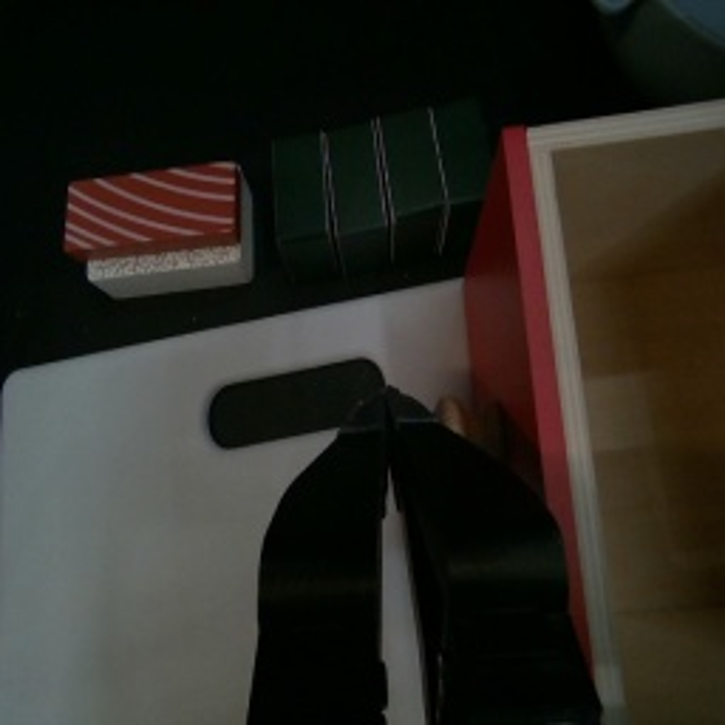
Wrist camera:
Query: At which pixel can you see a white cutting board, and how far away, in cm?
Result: (143,482), 18.6cm
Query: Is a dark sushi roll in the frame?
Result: yes
